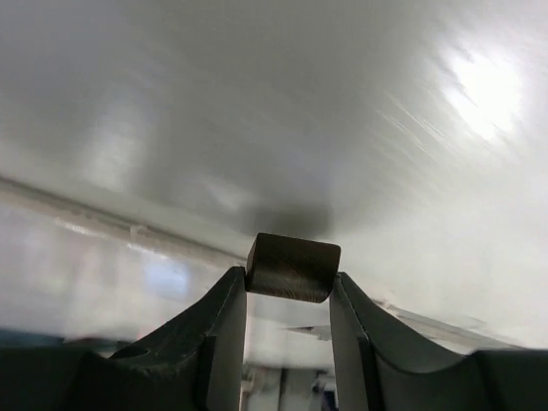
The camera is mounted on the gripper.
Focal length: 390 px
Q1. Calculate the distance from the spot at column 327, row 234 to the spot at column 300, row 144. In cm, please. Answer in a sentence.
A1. The vector from the spot at column 327, row 234 to the spot at column 300, row 144 has a length of 6.1 cm.

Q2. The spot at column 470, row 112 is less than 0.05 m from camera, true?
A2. no

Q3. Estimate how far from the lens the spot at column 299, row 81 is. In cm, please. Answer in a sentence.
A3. The depth of the spot at column 299, row 81 is 7.8 cm.

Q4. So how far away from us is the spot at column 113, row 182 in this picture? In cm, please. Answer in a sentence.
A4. The spot at column 113, row 182 has a depth from the camera of 12.8 cm.

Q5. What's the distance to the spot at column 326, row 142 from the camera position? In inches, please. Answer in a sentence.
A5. The range from the camera to the spot at column 326, row 142 is 3.8 in.

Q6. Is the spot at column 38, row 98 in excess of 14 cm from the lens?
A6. no

